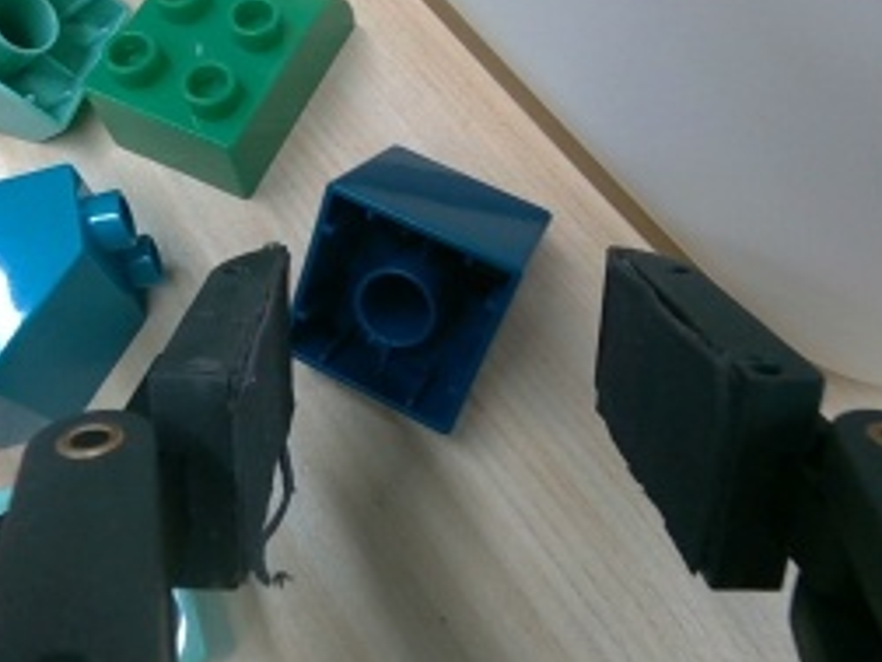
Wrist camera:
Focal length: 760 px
[INFO] the dark blue building block at (425, 236) aperture needed: 3 centimeters
[INFO] camera depth of the dark blue building block at (425, 236): 11 centimeters
